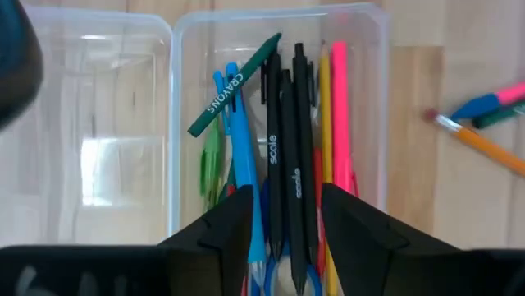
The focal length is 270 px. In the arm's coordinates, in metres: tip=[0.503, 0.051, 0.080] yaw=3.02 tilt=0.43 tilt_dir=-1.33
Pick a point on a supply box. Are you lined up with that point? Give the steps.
Supply box: at (360, 98)
Going straight down, the gripper lands at: (296, 185)
Error right in the image ≈ 0.043 m
Error up in the image ≈ 0.058 m
Image right, in the arm's axes = (cos(yaw), sin(yaw)) = (cos(3.02), sin(3.02)) = (-0.993, 0.121)
Image up, in the arm's axes = (-sin(yaw), cos(yaw)) = (-0.121, -0.993)
Move = error right * image right + error up * image up = 0.043 * (-0.993, 0.121) + 0.058 * (-0.121, -0.993) = (-0.050, -0.052) m
Target = tip + move = (0.503, 0.051) + (-0.050, -0.052) = (0.453, -0.001) m
Distance to move = sqrt((-0.050)^2 + (-0.052)^2) = 0.072 m
Lined up (within 0.02 m)? 0.072 >= 0.02, so no
